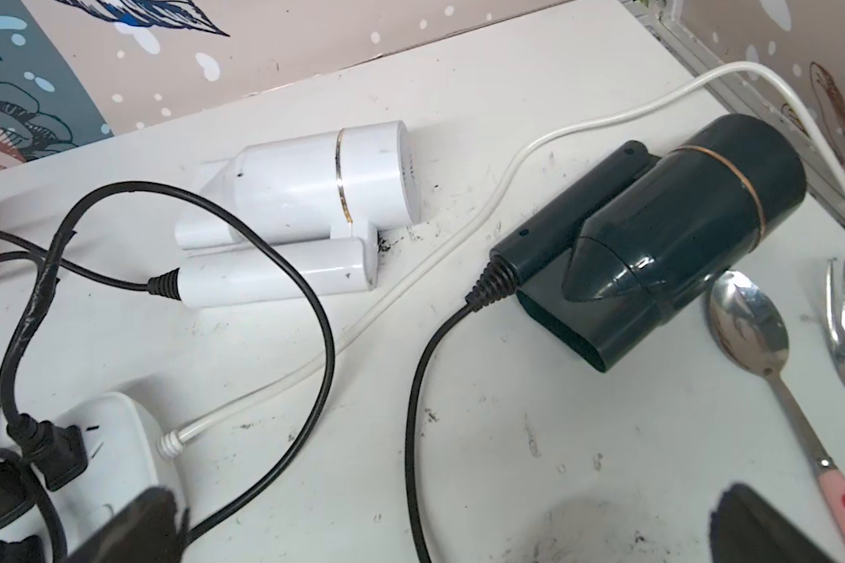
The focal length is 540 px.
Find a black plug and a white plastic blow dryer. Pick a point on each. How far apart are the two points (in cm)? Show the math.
Black plug: pixel (51, 446), depth ≈ 26.2 cm
White plastic blow dryer: pixel (318, 192), depth ≈ 33.8 cm
Offset in the image plane ≈ 16.2 cm
Depth offset = 33.8 - 26.2 = 7.6 cm
Straight-line distance = √(offset in the image plane² + depth offset²) = √(16.2² + 7.6²) = 17.9 cm
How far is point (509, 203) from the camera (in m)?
0.380
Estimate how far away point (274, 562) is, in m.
0.257
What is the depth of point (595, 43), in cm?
48.7
